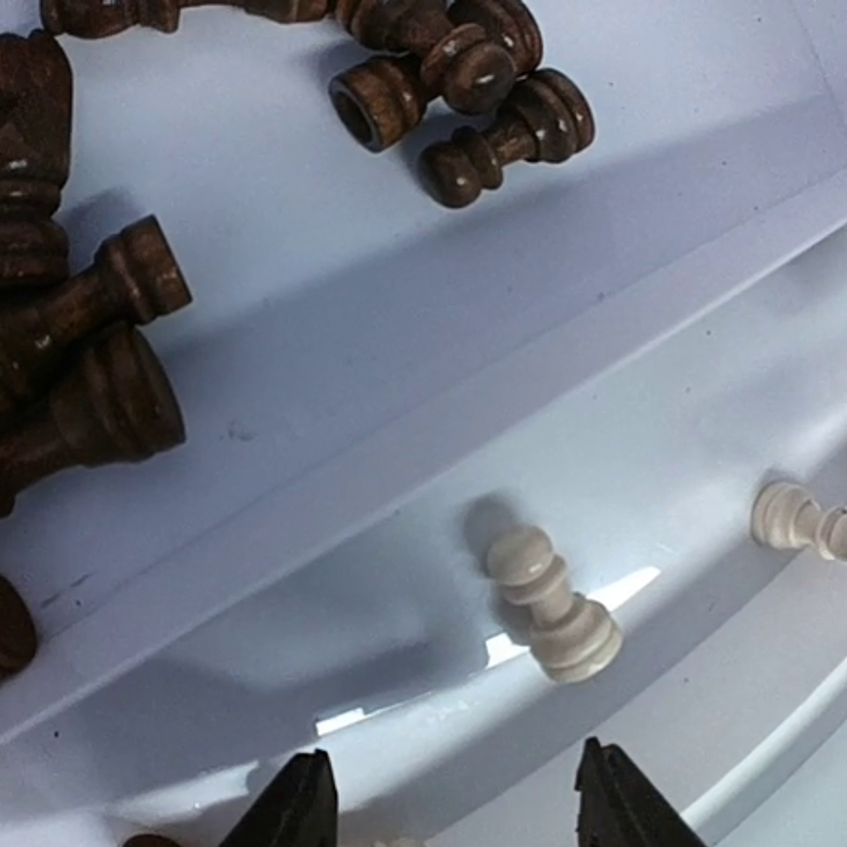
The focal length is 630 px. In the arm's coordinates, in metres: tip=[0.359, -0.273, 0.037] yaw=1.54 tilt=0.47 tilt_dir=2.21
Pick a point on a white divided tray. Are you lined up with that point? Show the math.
White divided tray: at (682, 317)
Where the gripper would land: (421, 725)
Error right in the picture ~ 0.028 m
Error up in the picture ~ 0.072 m
Picture right, in the arm's axes = (cos(yaw), sin(yaw)) = (cos(1.54), sin(1.54)) = (0.031, 1.000)
Picture up, in the arm's axes = (-sin(yaw), cos(yaw)) = (-1.000, 0.031)
Move = error right * picture right + error up * picture up = 0.028 * (0.031, 1.000) + 0.072 * (-1.000, 0.031) = (-0.071, 0.030) m
Goal = tip + move = (0.359, -0.273) + (-0.071, 0.030) = (0.288, -0.243) m
Length of the move = sqrt((-0.071)**2 + 0.030**2) = 0.077 m
Lined up (within 0.02 m)? 0.077 >= 0.02, so no
